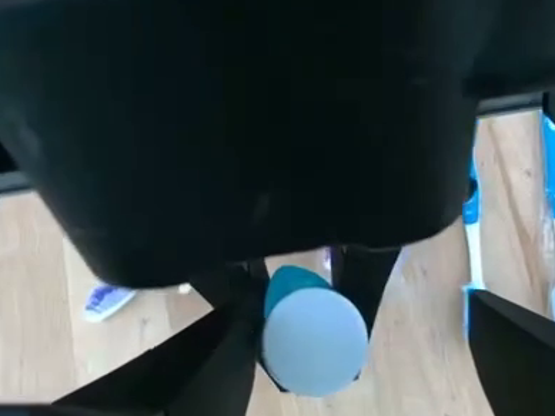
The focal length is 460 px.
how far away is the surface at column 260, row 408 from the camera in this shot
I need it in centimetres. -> ~21.1 centimetres.
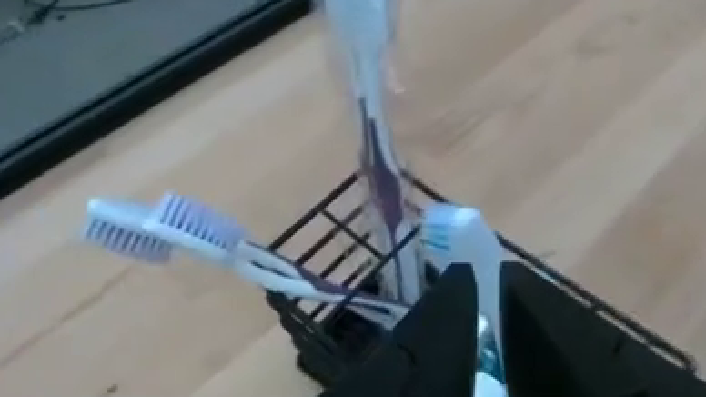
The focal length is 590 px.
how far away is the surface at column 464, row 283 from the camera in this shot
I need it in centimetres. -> ~9.4 centimetres.
